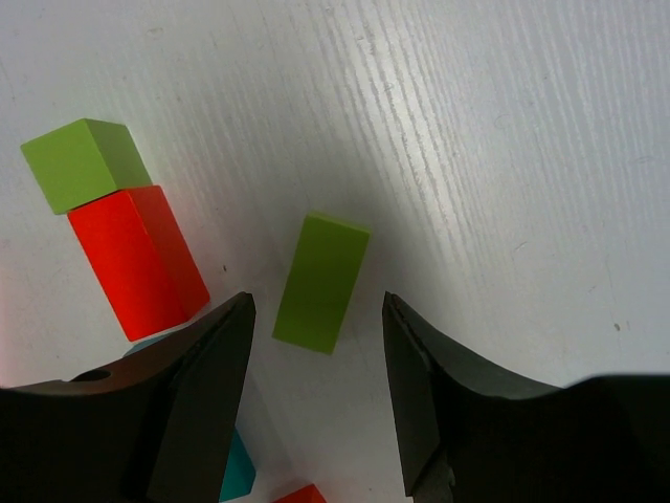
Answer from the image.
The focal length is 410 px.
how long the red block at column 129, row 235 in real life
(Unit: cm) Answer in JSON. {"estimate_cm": 4.9}
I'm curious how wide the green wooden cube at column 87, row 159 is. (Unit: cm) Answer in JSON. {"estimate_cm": 3.3}
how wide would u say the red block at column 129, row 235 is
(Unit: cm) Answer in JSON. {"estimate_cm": 3.2}
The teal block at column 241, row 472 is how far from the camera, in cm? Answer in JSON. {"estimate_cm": 17.2}
